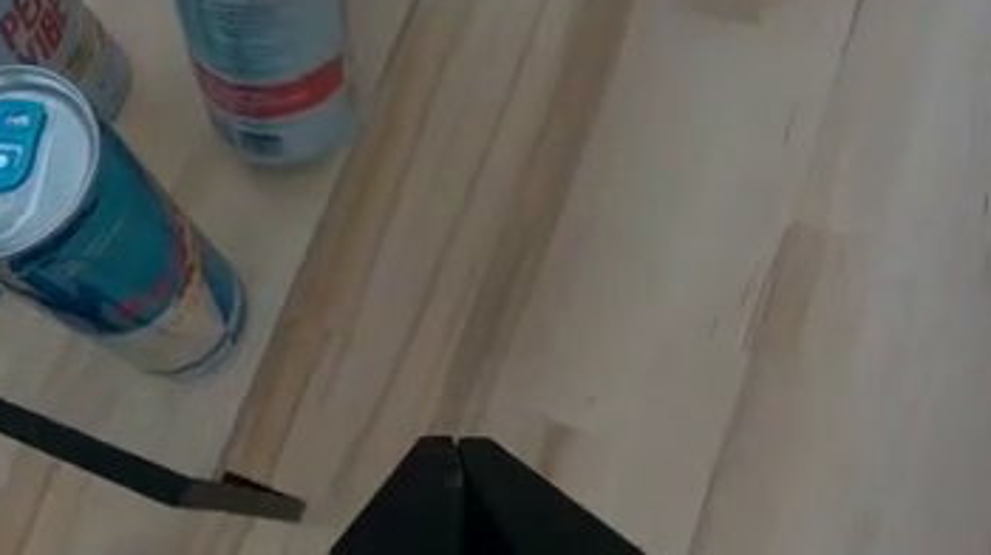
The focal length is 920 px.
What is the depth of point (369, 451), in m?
0.472
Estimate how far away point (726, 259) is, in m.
0.469
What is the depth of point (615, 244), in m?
0.480
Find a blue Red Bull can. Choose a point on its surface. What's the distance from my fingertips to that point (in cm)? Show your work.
Where the fingertips would meet: at (464, 485), depth: about 11.0 cm
Blue Red Bull can: at (29, 193), depth: about 21.9 cm
Forward = object depth - fingertip depth = 21.9 - 11.0 = 10.9 cm
Right of the fingertips: about -9.4 cm
Down from the fingertips: about -5.1 cm
Distance = sqrt(forward^2 + right^2 + down^2) = sqrt(10.9^2 + (-9.4)^2 + (-5.1)^2) = 15.3 cm
